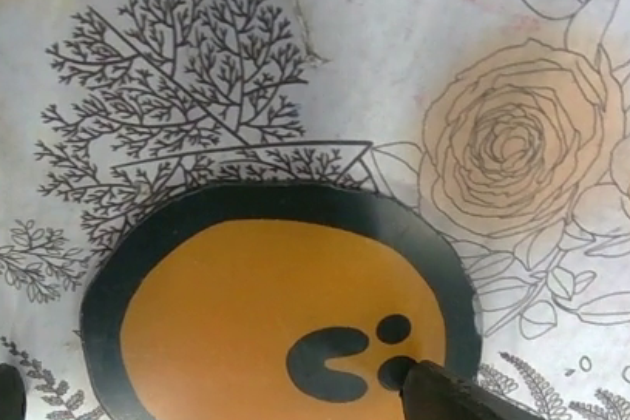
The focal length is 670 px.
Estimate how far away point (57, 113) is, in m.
0.123
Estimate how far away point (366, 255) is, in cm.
13.9
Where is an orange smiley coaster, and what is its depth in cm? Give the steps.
Position in the image: (272, 297)
Opposite edges: (84, 342), (479, 342)
Span in the image = 479 − 84 = 395 px
Physical span ≈ 8.8 cm
Depth = focal length × physical span ÷ span in the image = 670 × 8.8 ÷ 395 = 14.9 cm
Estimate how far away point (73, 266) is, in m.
0.138
